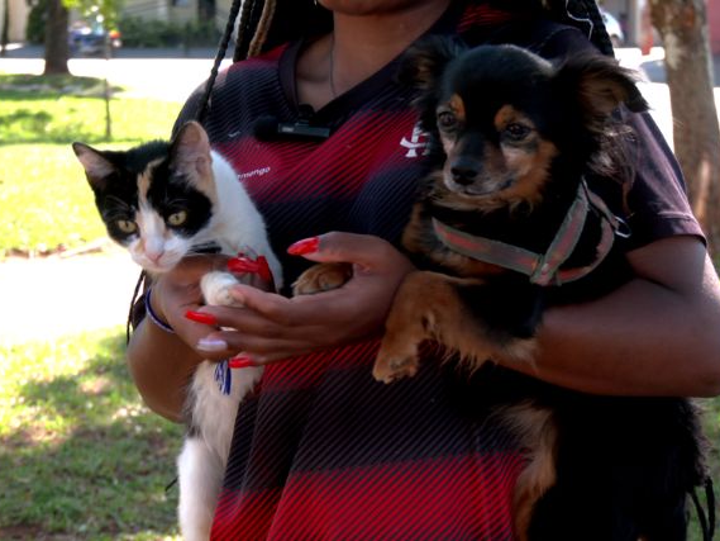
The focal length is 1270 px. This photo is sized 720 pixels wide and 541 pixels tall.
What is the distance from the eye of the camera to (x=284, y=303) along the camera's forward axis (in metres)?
2.15

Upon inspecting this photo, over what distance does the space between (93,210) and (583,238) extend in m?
10.5

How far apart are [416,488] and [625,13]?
142ft

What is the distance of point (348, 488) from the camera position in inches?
90.7

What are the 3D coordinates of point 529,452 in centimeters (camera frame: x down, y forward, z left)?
(34, 238, -32)

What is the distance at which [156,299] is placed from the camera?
105 inches

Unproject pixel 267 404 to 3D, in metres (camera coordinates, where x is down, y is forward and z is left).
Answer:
(0.26, 2.44, 0.18)

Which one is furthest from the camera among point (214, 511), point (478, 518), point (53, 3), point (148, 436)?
point (53, 3)

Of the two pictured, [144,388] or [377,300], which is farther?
[144,388]

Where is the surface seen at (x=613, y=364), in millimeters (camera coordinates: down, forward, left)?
(165, 2237, -445)

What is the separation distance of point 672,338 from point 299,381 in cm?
70

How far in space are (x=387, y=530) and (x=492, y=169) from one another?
71cm

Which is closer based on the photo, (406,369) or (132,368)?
(406,369)

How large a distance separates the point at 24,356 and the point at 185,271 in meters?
5.95

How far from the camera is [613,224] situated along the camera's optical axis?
2276mm

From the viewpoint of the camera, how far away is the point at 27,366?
801cm

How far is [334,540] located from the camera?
2277 millimetres

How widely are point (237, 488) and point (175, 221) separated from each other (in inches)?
22.8

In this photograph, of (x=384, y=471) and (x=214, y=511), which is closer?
(x=384, y=471)

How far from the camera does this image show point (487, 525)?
2.25 m

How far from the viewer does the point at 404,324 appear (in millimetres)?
2287

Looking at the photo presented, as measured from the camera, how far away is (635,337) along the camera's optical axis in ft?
7.26

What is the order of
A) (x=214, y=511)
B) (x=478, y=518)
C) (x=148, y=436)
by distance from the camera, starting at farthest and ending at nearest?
(x=148, y=436), (x=214, y=511), (x=478, y=518)
